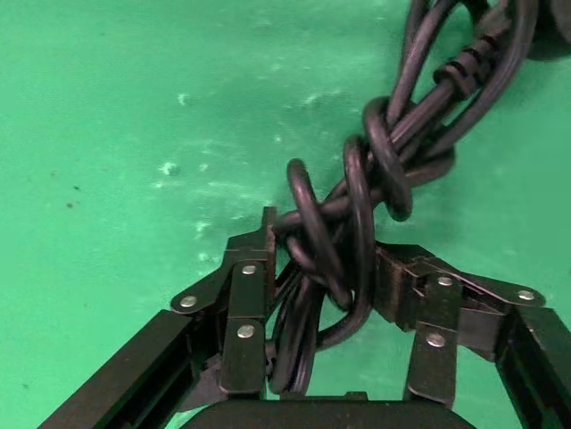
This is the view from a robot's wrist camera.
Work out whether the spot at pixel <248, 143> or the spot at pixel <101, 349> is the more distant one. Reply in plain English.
Of the two, the spot at pixel <248, 143> and the spot at pixel <101, 349>, the farther is the spot at pixel <101, 349>.

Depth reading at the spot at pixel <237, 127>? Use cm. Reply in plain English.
The camera sees the spot at pixel <237, 127> at a depth of 16.7 cm.

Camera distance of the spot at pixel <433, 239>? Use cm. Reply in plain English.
In camera coordinates, the spot at pixel <433, 239> has a depth of 17.4 cm.

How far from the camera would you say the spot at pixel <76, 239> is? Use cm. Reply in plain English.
Seen from the camera, the spot at pixel <76, 239> lies at a depth of 18.2 cm.

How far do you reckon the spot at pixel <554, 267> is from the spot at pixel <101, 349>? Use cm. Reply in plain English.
The spot at pixel <554, 267> and the spot at pixel <101, 349> are 22.1 cm apart.

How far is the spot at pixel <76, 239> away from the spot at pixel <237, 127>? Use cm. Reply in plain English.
A straight line from the spot at pixel <76, 239> to the spot at pixel <237, 127> would be 9.4 cm long.

